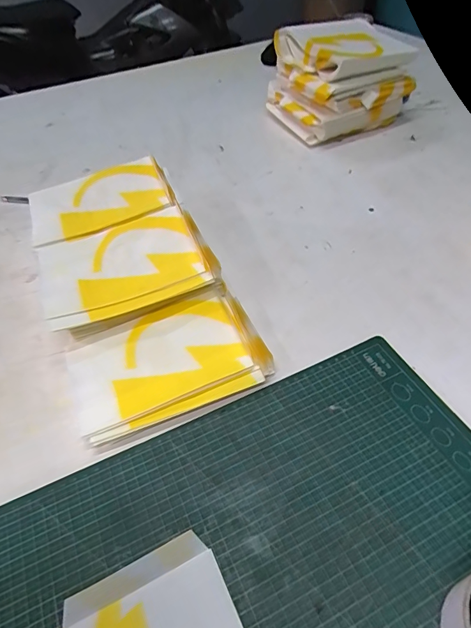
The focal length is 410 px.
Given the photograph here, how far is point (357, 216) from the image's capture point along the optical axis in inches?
24.34

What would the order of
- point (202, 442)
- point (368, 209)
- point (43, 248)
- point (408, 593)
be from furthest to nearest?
point (368, 209)
point (43, 248)
point (202, 442)
point (408, 593)

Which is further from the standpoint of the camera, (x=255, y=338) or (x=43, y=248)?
(x=43, y=248)

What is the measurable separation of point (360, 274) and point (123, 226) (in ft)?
1.00

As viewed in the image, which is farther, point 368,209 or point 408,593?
point 368,209

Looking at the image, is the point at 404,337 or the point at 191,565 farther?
the point at 404,337

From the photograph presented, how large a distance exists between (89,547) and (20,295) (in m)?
0.35

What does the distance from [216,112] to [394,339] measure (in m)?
0.84

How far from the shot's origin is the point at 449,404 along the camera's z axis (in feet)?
1.30

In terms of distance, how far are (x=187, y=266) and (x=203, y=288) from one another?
0.03m

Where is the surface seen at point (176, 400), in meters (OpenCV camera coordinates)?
(-0.057, 0.084, 0.397)

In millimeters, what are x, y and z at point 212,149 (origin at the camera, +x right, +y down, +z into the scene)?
(-45, -315, 783)

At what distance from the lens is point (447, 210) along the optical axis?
2.031 ft

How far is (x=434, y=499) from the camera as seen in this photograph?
13.23 inches

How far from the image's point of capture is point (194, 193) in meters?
0.67

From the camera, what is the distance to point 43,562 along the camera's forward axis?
32.4 cm

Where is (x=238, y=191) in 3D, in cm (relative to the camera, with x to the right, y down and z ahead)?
(0.5, -20.3, 67.9)

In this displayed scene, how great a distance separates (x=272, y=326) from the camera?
0.47 metres

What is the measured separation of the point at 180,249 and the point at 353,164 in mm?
417

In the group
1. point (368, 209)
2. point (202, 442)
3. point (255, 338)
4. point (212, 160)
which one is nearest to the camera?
point (202, 442)

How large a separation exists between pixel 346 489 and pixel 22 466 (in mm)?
295

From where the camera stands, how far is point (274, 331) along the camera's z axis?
46.9 cm

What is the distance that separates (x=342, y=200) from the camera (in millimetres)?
650
